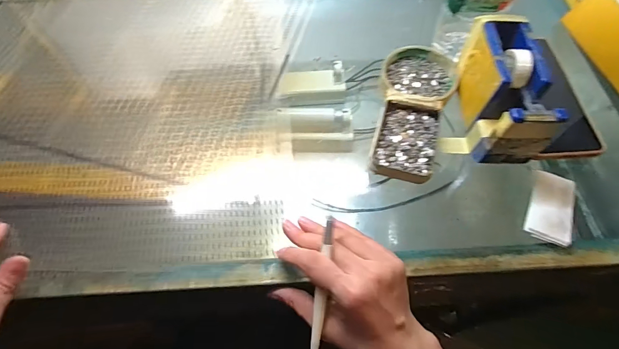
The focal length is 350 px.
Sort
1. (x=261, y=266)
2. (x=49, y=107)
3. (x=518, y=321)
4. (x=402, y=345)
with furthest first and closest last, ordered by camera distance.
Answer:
1. (x=518, y=321)
2. (x=49, y=107)
3. (x=261, y=266)
4. (x=402, y=345)

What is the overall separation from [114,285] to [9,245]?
114 mm

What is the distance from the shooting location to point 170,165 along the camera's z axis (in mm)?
369

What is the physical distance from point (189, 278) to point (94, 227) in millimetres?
111

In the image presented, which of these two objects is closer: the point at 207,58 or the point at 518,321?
the point at 207,58

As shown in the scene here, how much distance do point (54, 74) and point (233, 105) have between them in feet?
0.805

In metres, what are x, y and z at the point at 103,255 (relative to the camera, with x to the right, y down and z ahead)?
(-0.194, 0.076, 0.325)

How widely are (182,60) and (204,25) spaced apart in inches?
2.90

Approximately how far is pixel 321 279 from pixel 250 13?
0.388 m

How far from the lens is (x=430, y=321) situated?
101.4 centimetres

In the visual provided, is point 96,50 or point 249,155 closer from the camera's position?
point 249,155

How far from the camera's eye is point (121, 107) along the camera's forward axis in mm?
408

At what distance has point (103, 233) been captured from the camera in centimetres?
33.7

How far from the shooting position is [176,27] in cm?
47.8

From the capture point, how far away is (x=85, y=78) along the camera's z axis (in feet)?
1.426

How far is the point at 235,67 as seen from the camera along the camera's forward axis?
440mm

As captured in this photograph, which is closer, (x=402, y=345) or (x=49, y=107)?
(x=402, y=345)

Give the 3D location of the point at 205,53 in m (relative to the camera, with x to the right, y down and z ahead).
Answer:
(-0.136, -0.157, 0.453)

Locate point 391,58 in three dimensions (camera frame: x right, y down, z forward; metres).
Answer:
(0.096, -0.137, 0.423)

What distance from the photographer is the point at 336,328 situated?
0.290m

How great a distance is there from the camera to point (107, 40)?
470 mm

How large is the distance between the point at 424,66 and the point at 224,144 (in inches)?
9.83

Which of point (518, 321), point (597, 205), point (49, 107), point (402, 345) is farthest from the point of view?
point (518, 321)
